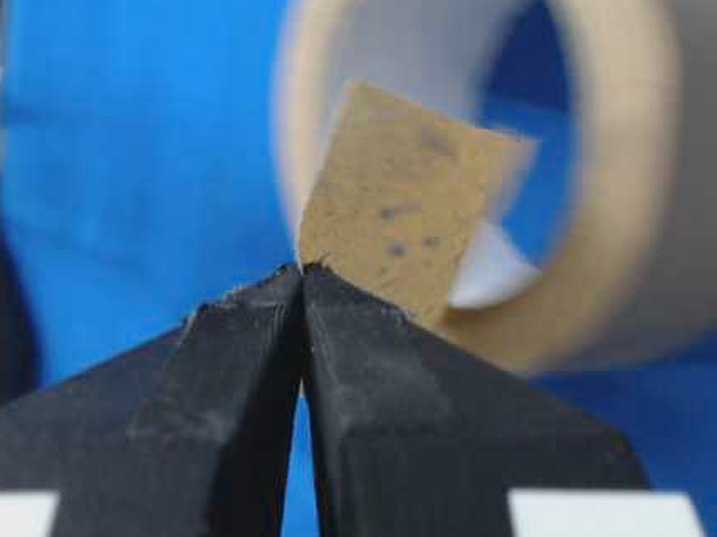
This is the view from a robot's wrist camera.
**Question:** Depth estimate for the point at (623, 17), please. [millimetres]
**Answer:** 177

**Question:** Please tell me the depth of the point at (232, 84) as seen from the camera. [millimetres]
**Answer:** 350

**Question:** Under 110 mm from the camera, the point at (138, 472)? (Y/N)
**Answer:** Y.

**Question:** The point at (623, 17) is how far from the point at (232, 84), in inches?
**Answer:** 7.6

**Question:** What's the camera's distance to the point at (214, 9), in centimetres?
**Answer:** 35.5

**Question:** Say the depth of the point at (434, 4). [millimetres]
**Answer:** 245

